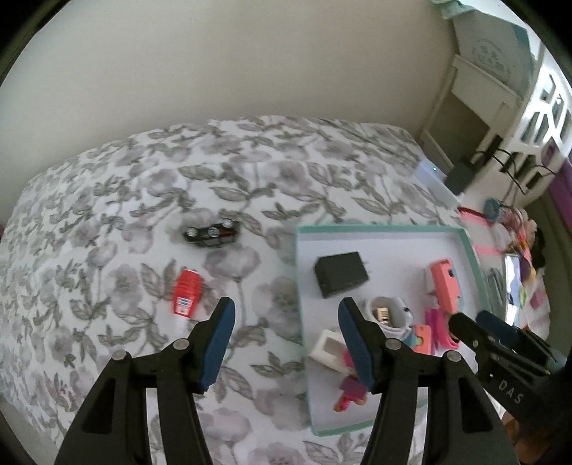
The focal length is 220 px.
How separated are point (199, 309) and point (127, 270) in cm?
12.4

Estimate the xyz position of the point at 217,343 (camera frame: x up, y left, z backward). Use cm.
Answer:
(-4.0, 2.7, -8.0)

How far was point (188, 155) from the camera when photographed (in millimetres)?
351

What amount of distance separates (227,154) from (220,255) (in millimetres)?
195

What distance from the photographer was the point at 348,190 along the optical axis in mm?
333

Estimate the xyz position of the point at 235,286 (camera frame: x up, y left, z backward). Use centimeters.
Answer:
(-4.7, 5.8, -24.8)

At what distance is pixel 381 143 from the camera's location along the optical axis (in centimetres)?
41.3

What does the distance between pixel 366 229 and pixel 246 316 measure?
0.182 meters

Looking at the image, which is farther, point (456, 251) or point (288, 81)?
point (288, 81)

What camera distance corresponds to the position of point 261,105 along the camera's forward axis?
433 millimetres

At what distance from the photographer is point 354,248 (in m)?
0.279

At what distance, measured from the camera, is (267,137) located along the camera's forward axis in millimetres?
384

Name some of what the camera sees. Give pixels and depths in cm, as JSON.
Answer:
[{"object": "small red tube", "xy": [187, 293], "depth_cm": 22.1}, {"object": "teal-rimmed tray", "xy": [379, 229], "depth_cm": 27.2}, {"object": "toy car", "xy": [211, 233], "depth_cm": 24.8}, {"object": "white adapter", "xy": [327, 349], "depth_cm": 19.5}]

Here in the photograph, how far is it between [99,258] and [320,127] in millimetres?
480

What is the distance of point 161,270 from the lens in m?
0.249

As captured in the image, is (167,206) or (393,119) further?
(393,119)

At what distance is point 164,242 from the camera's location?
0.878ft

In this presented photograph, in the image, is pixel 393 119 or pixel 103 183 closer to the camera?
pixel 103 183
